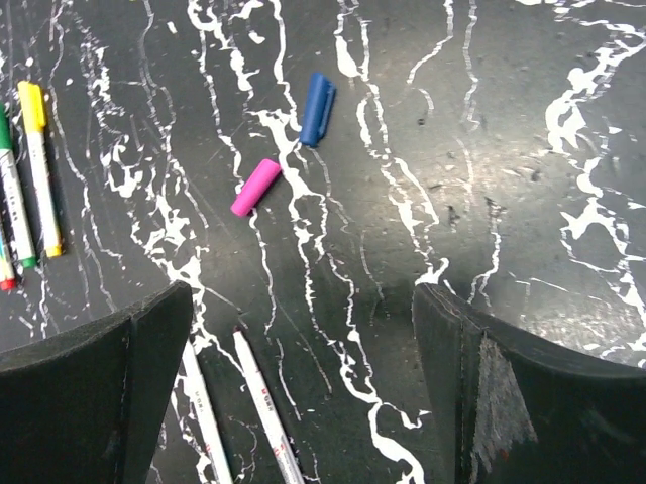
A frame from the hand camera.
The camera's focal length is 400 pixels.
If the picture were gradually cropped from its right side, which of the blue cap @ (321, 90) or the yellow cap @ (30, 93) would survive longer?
the yellow cap

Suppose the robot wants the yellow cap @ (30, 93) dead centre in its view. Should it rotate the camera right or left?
left

